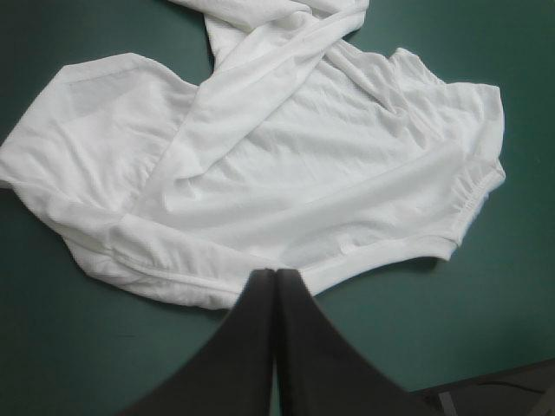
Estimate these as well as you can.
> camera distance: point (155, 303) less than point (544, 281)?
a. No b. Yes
b
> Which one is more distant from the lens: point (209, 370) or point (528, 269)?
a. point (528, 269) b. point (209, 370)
a
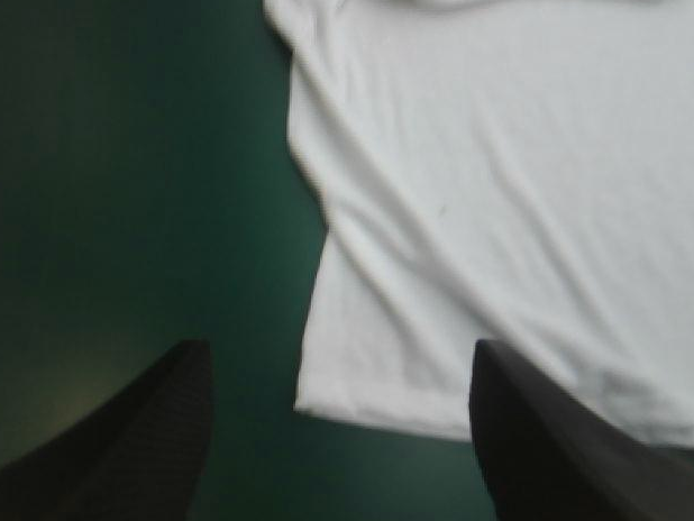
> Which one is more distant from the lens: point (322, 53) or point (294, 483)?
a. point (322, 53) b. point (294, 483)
a
